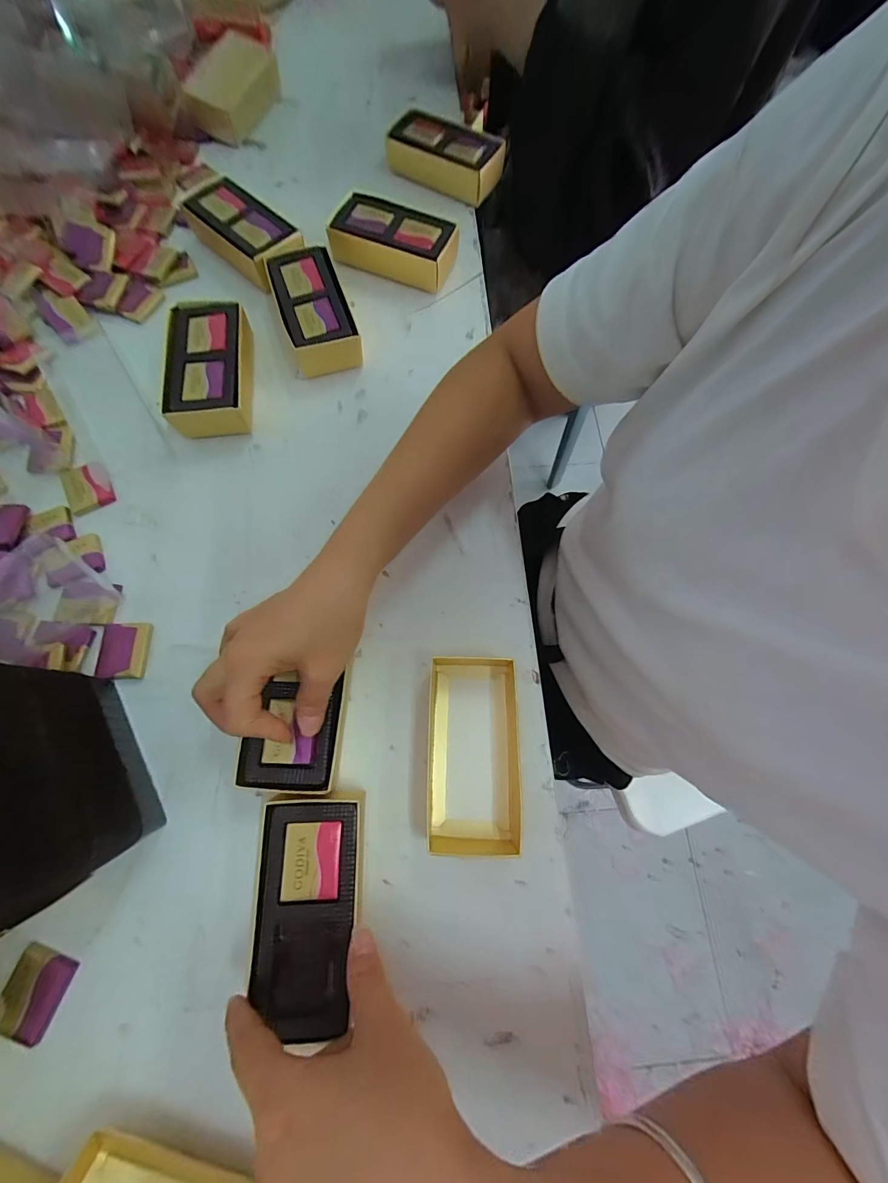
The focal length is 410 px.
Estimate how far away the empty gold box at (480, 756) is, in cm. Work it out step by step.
Edge pixels: (474, 658), (474, 856)
Physical size ≈ 13.2 cm
Apparent size = 856 - 658 = 198 px
Distance from the camera = focal length · physical size / apparent size = 410 · 13.2 / 198 = 27.3 cm
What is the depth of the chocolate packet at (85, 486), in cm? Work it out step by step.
Edge pixels: (65, 495), (110, 478)
Physical size ≈ 3.9 cm
Apparent size = √((110 - 65)² + (495 - 478)²) = 48 px
Distance from the camera = focal length · physical size / apparent size = 410 · 3.9 / 48 = 33.3 cm
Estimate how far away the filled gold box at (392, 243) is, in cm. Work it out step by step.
Edge pixels: (329, 221), (454, 262)
Physical size ≈ 12.9 cm
Apparent size = √((454 - 329)² + (262 - 221)²) = 132 px
Distance from the camera = focal length · physical size / apparent size = 410 · 12.9 / 132 = 40.1 cm
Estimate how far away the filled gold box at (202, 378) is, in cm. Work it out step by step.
Edge pixels: (207, 302), (207, 438)
Physical size ≈ 11.7 cm
Apparent size = 438 - 302 = 136 px
Distance from the camera = focal length · physical size / apparent size = 410 · 11.7 / 136 = 35.3 cm
